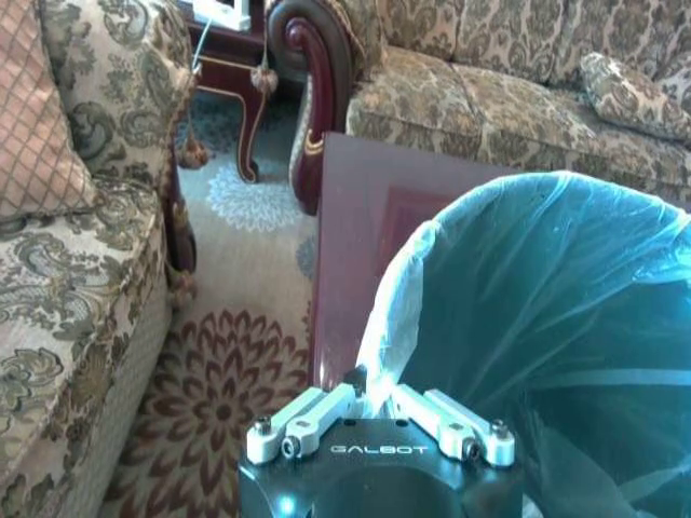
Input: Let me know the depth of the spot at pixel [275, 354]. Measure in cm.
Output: 108.6 cm
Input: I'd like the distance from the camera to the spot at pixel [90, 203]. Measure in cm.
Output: 66.2 cm
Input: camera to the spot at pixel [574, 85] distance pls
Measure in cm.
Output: 178.1 cm
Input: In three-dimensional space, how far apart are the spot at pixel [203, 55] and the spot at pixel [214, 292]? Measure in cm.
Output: 65.7 cm
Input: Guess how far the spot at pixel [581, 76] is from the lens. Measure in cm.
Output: 175.9 cm
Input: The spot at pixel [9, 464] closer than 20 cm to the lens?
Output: no
